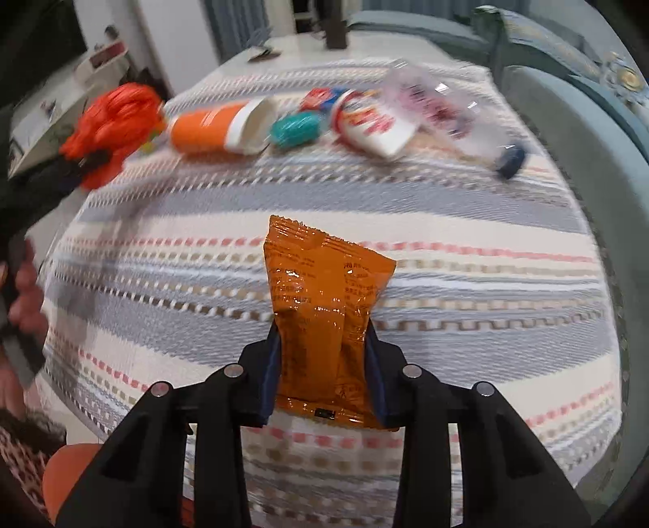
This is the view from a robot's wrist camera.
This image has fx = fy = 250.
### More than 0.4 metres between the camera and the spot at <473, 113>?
no

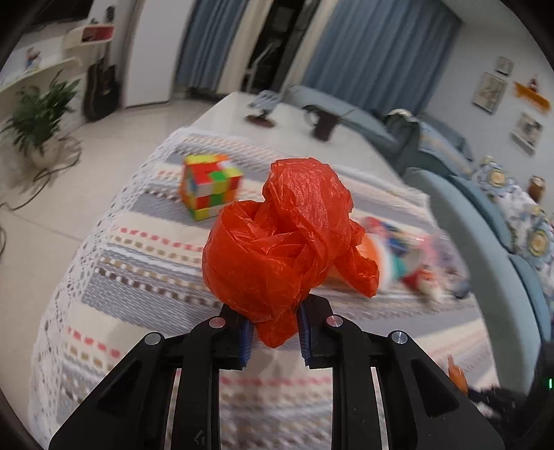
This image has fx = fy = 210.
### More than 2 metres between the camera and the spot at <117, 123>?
no

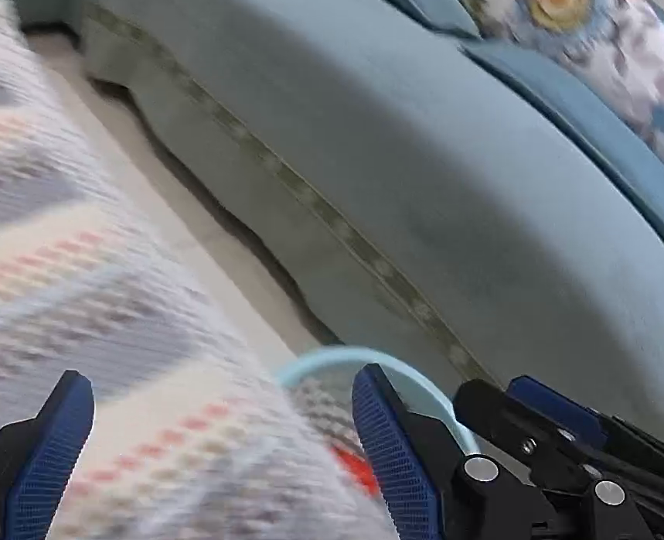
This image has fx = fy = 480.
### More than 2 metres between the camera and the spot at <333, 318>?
no

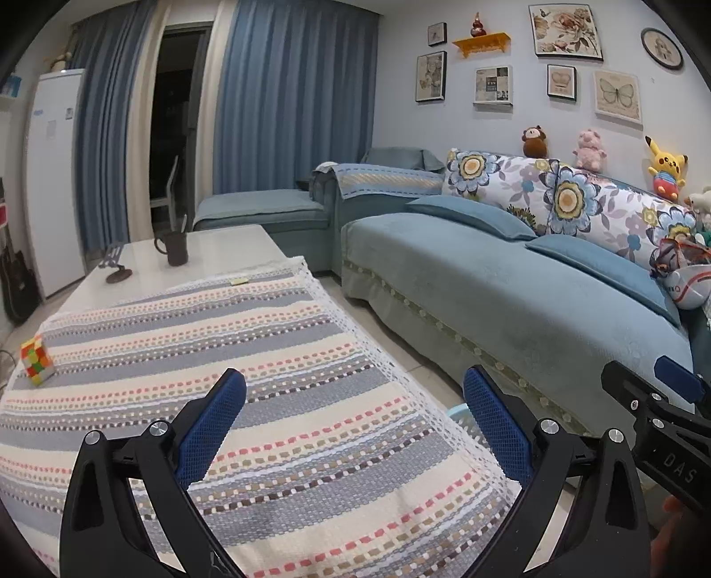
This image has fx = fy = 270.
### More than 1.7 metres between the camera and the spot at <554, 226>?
no

